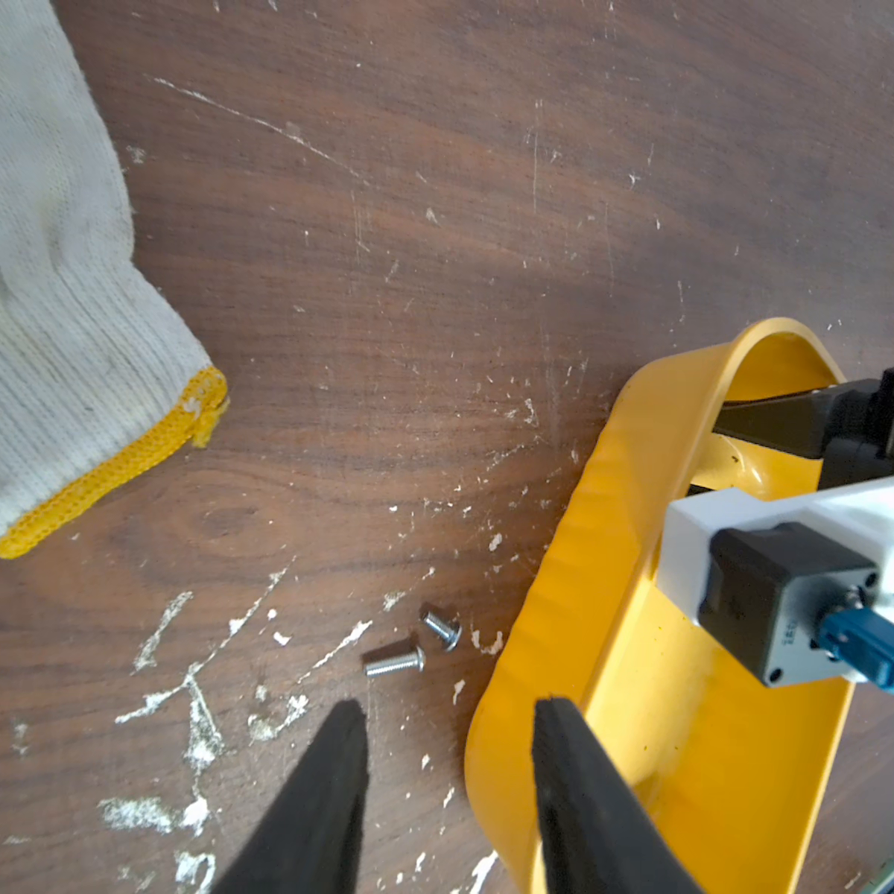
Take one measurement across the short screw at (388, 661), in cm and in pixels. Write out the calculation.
Actual size ≈ 2.3 cm
Edge pixels: (365, 665), (424, 657)
Size in pixels = √((424 - 365)² + (665 - 657)²) = 60 px
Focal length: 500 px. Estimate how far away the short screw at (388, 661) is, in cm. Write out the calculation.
Distance = focal length × actual size / size in pixels = 500 × 2.3 / 60 = 19.2 cm
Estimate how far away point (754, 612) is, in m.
0.12
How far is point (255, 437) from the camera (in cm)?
17.0
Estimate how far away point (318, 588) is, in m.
0.18
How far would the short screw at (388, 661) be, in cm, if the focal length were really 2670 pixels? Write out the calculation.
Distance = focal length × actual size / size in pixels = 2670 × 2.3 / 60 = 102.3 cm
